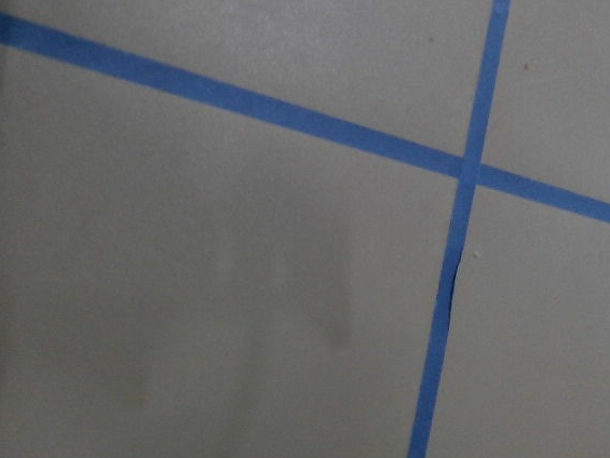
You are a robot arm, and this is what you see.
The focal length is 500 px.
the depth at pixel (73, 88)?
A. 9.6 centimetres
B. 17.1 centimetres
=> B
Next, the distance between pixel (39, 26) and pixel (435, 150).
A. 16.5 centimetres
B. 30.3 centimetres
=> A
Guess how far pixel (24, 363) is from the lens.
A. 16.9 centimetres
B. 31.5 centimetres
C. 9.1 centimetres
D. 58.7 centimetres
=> A
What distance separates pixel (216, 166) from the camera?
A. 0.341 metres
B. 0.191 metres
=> B
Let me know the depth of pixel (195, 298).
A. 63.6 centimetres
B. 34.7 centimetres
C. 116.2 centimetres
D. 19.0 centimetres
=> D
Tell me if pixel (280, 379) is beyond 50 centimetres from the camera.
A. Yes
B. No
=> B
